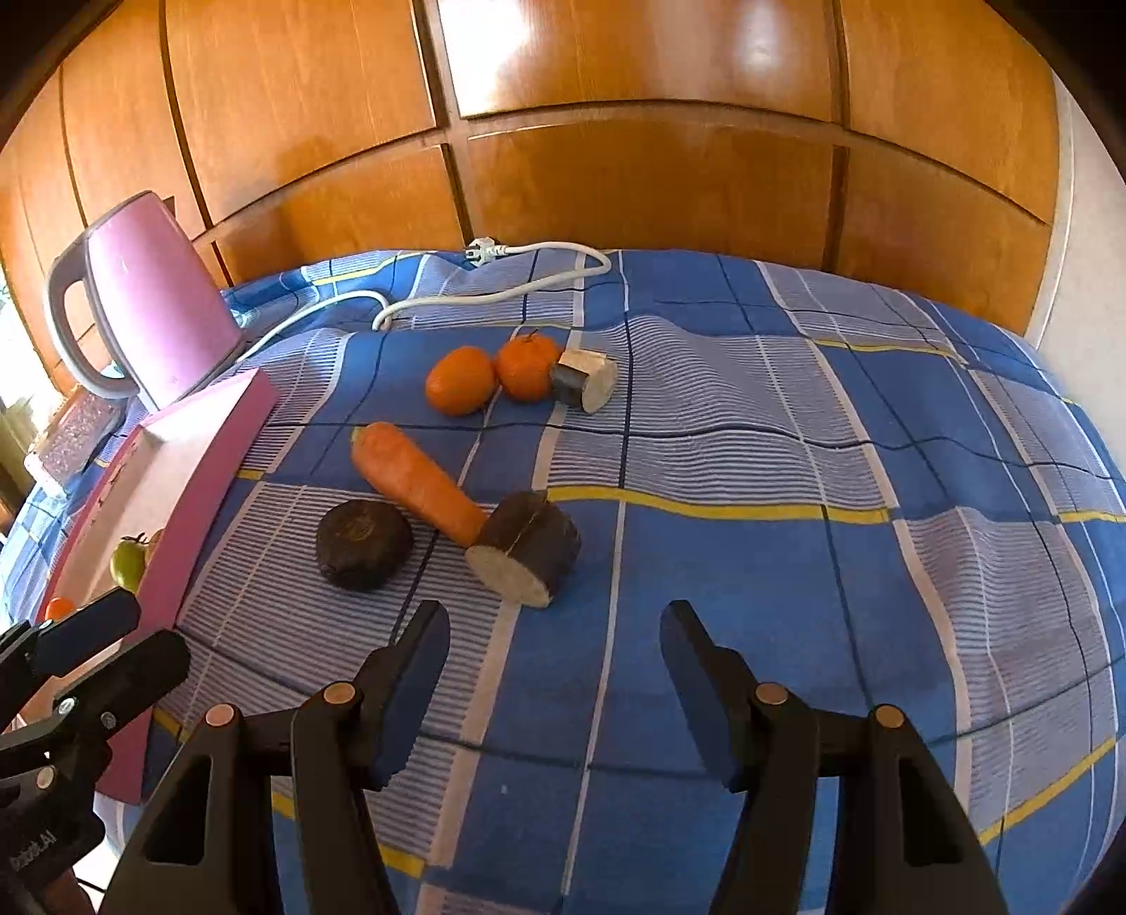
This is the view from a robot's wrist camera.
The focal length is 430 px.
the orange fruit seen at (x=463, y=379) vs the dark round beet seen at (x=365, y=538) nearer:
dark round beet
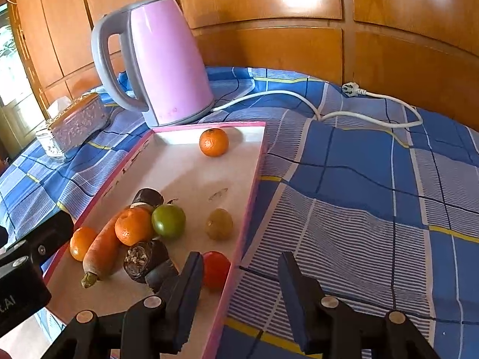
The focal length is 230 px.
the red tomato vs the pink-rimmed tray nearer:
red tomato
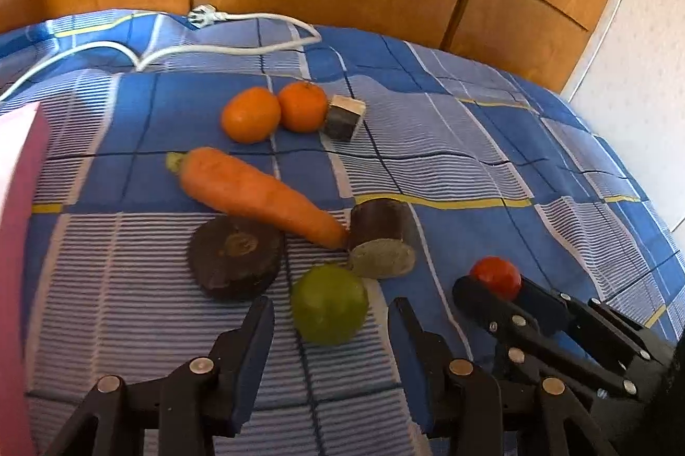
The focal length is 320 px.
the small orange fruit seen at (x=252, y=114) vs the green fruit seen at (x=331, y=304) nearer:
green fruit
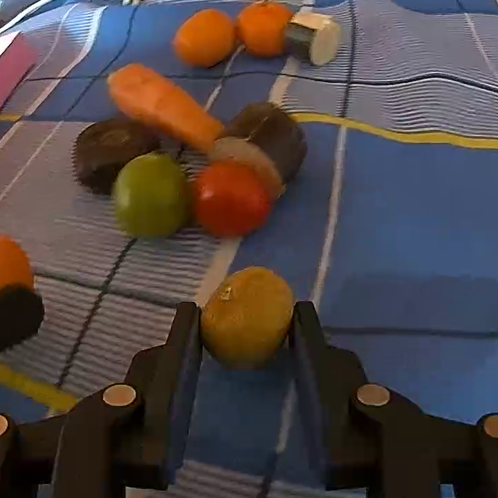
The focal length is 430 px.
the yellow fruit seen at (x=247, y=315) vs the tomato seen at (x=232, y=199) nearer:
yellow fruit
